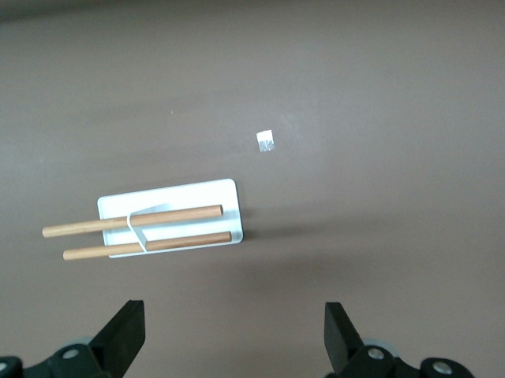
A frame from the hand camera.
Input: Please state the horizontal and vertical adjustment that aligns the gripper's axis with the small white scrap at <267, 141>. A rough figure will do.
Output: 3 centimeters right / 11 centimeters up
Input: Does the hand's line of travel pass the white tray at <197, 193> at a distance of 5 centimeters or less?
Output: no
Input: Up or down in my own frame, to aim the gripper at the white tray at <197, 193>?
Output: up
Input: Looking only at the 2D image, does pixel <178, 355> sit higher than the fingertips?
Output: no
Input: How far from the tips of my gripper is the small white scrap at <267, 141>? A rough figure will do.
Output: 36 centimeters
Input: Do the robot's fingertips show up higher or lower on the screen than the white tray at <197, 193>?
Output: lower
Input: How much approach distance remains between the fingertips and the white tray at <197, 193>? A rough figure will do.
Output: 34 centimeters
